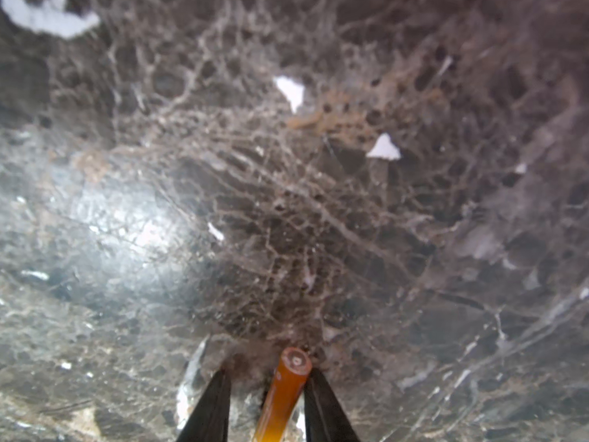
The z-distance from the camera to pixel column 287, row 375 is 0.083 meters.
Pixel column 2, row 111 has a depth from the camera of 0.059 meters.
In this image, the depth of pixel column 43, row 239 is roughly 0.069 meters.
As the crow flies, pixel column 139, row 340 to pixel column 408, row 250 is 0.091 meters.
The real-world distance between pixel column 287, row 375 and pixel column 383, row 11 is approximately 0.095 meters.
